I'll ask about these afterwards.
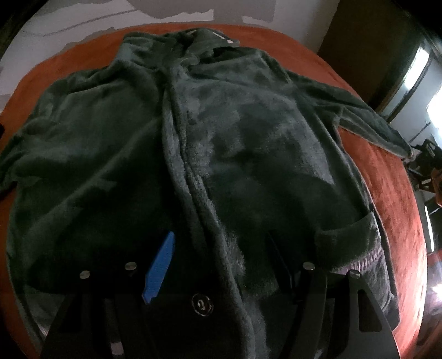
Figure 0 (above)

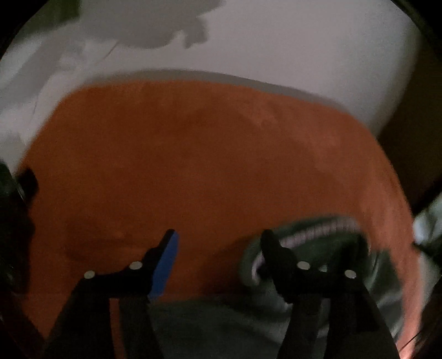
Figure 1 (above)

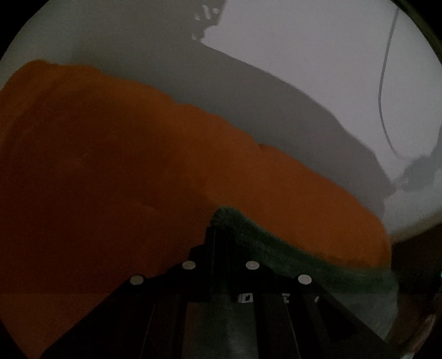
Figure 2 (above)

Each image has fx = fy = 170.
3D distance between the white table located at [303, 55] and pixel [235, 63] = 7.5 in
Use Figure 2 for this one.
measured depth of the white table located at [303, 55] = 11.6 in
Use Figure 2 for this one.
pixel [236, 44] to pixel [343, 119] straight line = 14.8 in
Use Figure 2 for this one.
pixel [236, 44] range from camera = 13.2 in
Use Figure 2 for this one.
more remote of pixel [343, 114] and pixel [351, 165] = Pixel [351, 165]
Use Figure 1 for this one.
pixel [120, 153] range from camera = 12.6 in
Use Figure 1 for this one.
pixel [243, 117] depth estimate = 16.2 in
